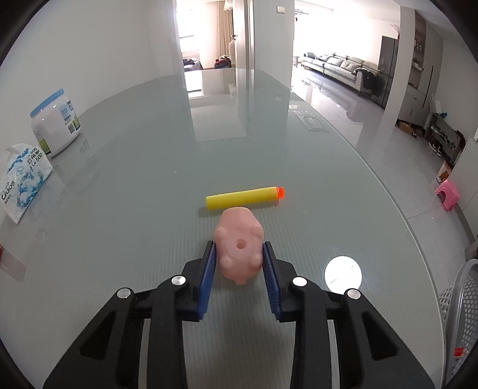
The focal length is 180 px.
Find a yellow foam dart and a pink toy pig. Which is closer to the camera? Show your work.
Yellow foam dart: at (245, 198), depth: about 16.1 cm
Pink toy pig: at (239, 247), depth: about 11.3 cm
Compare the depths: 11.3 < 16.1
Closer to the camera: pink toy pig
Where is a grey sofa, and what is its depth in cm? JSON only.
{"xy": [338, 64], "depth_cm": 356.4}
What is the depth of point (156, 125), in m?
0.295
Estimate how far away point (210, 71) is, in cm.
63.8
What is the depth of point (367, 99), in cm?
290.5
